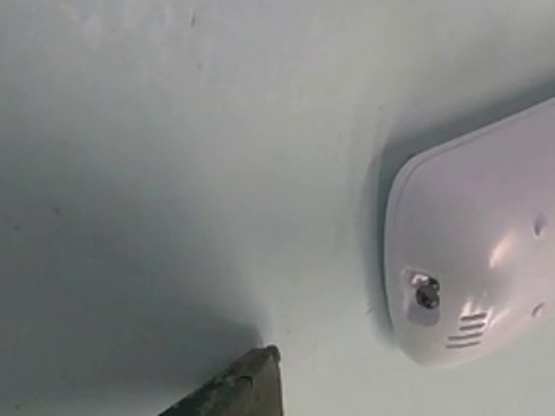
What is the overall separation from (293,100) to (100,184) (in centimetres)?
3.2

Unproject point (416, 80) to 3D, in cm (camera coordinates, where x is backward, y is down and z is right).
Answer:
(-15.0, -2.2, 2.5)

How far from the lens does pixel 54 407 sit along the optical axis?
0.435 ft

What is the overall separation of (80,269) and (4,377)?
0.059 feet

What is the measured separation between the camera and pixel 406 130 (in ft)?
0.502

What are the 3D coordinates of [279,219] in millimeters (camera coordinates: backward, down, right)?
(-144, 2, 1)

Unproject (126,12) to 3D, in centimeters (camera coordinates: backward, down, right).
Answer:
(-11.8, -2.5, -1.9)

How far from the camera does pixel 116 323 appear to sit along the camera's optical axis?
134 millimetres

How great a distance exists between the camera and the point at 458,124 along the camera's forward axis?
0.160 m

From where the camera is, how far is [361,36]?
140 millimetres

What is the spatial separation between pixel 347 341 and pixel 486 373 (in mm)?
49

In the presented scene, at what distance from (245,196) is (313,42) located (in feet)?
0.085

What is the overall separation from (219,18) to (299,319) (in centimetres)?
5.6

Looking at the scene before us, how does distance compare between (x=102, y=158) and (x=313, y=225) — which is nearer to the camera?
(x=102, y=158)

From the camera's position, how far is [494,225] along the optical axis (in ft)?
0.480

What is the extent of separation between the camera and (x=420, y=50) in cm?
14.8

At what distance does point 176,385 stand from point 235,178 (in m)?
0.036

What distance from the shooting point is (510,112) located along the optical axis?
16.7cm

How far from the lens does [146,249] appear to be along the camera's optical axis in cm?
13.2
